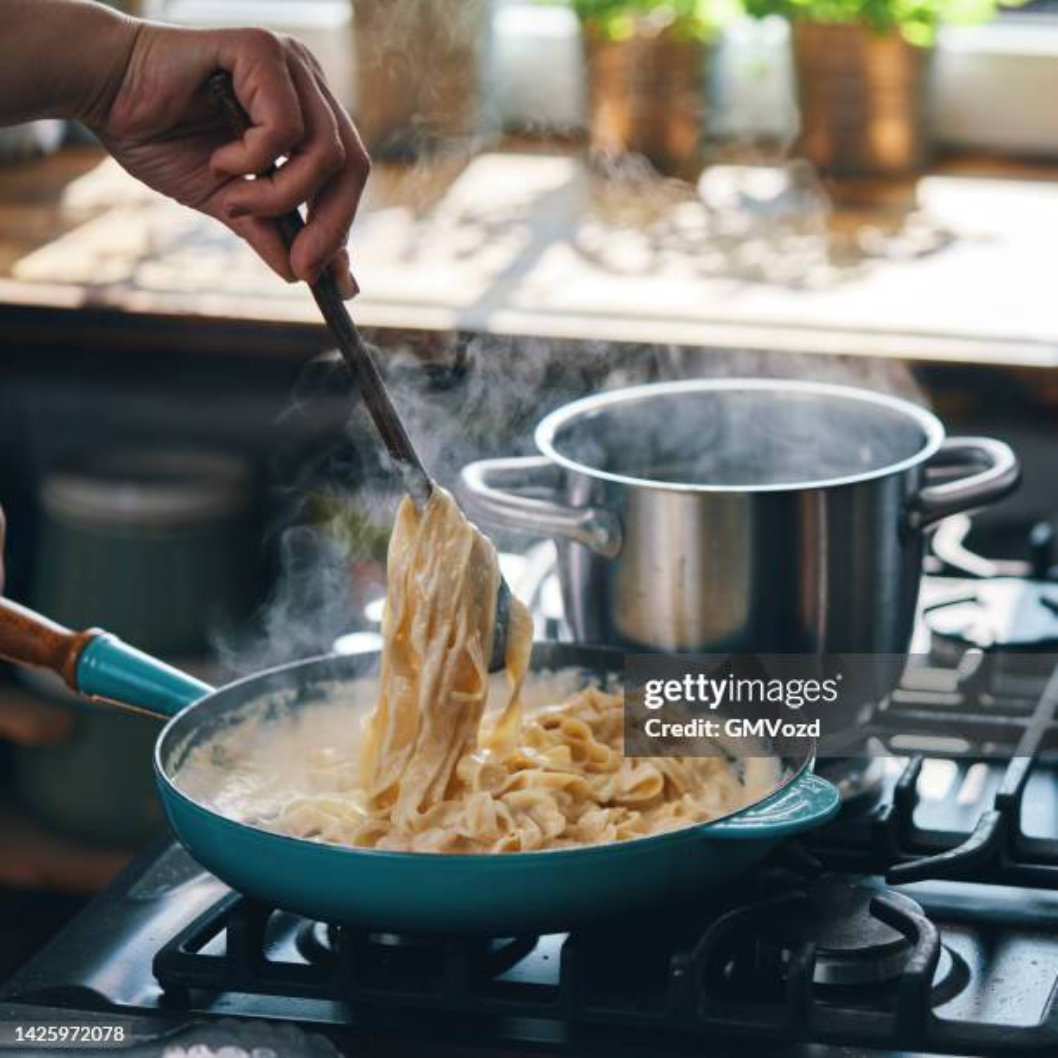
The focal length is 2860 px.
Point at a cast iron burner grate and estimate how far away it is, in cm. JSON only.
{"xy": [624, 972], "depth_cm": 127.3}
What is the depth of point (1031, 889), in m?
1.346
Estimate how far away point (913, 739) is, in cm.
149.1
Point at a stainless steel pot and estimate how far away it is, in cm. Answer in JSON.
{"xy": [740, 514], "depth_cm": 138.7}
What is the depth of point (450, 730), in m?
1.379
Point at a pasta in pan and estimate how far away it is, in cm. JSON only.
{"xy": [467, 744], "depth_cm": 137.9}
